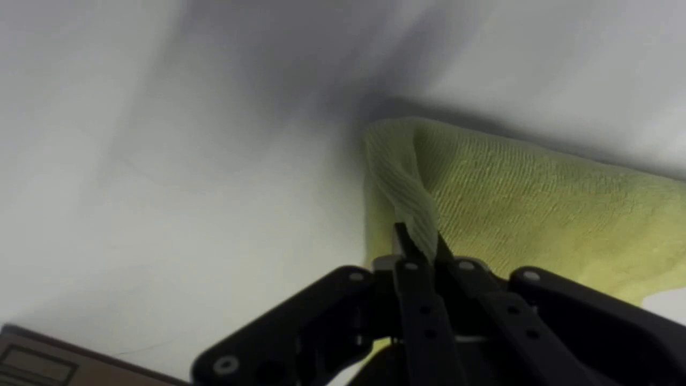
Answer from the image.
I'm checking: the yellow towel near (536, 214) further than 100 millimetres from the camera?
yes
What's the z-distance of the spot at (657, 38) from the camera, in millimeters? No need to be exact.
173
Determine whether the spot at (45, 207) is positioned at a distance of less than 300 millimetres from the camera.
yes
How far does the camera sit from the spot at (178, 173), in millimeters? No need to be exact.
193
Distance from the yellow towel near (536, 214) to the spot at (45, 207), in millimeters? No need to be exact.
247
